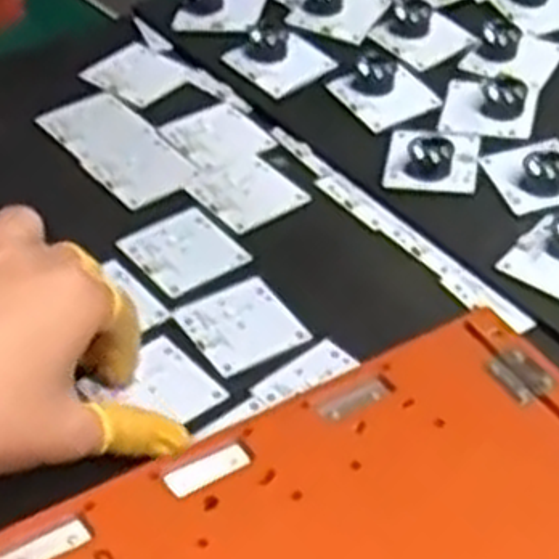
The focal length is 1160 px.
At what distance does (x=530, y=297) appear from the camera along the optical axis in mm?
510

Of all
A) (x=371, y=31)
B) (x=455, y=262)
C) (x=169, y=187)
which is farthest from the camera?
(x=371, y=31)

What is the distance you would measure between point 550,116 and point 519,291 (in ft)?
0.399

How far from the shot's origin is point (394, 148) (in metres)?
0.583

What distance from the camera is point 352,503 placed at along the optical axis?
0.389 m

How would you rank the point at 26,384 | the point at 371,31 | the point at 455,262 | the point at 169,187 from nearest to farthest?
the point at 26,384 < the point at 455,262 < the point at 169,187 < the point at 371,31

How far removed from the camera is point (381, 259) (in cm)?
54.0

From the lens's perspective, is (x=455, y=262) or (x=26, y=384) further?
(x=455, y=262)

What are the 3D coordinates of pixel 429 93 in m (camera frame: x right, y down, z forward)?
(0.079, -0.097, 0.614)

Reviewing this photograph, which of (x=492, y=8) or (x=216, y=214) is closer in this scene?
(x=216, y=214)

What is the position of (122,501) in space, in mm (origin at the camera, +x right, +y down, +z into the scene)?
(-52, 74, 392)

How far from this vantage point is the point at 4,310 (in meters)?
0.398

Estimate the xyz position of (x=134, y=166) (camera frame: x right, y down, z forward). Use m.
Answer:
(-0.071, -0.056, 0.596)

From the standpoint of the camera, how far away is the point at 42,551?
0.380m

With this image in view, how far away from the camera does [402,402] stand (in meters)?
0.419

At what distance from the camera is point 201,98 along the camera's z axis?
64.8 cm

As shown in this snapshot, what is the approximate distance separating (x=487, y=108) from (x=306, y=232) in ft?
0.393

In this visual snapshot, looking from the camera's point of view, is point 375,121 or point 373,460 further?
point 375,121

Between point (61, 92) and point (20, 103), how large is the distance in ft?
0.082

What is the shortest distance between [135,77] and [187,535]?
34.2cm

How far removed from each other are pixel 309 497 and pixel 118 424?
0.274ft

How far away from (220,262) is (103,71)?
0.171 metres

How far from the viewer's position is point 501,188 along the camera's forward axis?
1.833 ft
